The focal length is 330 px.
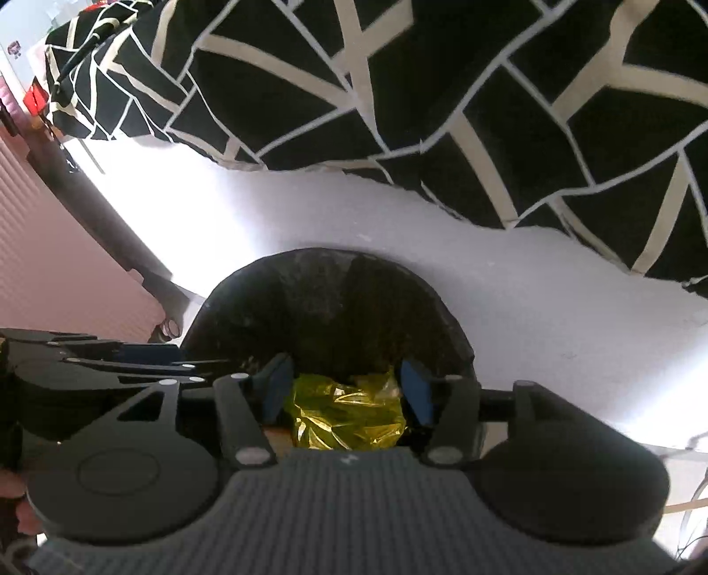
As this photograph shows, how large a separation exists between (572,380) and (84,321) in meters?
0.897

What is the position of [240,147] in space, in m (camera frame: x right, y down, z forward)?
(-0.071, -0.087, 0.194)

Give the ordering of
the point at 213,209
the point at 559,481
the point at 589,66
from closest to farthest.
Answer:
1. the point at 559,481
2. the point at 589,66
3. the point at 213,209

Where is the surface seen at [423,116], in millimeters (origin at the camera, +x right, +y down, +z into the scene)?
(31, -71, 128)

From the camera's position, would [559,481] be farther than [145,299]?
No

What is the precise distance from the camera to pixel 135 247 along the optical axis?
28.61 inches

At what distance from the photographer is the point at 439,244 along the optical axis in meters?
0.259

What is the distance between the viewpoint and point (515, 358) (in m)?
0.328

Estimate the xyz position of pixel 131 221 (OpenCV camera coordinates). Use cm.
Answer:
(-49.2, -13.5, 61.4)

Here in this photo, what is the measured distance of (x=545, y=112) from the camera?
0.339 feet

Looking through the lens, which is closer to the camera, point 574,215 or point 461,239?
point 574,215

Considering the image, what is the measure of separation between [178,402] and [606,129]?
17.1 cm

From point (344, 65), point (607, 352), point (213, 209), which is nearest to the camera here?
point (344, 65)

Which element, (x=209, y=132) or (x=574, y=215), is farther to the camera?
(x=209, y=132)

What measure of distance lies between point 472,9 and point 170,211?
1.613ft

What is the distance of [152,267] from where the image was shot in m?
0.799

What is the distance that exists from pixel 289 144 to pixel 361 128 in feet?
0.166

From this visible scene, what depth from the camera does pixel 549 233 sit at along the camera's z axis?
0.189m

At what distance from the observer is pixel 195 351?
12.52 inches

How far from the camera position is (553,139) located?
0.112 meters

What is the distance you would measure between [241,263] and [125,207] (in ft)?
1.085

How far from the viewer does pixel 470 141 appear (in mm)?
129

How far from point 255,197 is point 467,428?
303mm
